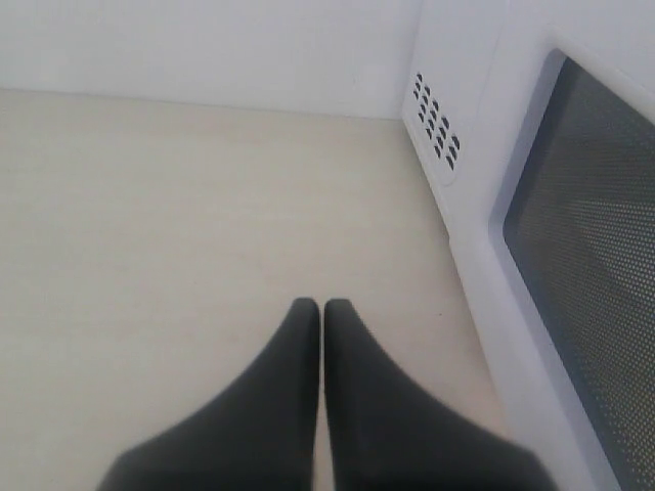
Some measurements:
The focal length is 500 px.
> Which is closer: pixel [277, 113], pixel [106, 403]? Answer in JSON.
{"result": "pixel [106, 403]"}
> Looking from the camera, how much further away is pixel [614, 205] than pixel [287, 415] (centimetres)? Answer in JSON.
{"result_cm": 17.0}
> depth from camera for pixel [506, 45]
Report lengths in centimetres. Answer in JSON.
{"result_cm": 35.0}
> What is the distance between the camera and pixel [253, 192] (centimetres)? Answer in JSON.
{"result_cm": 50.6}
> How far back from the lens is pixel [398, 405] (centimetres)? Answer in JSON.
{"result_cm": 6.9}
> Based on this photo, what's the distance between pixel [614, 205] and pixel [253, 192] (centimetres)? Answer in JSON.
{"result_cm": 34.0}
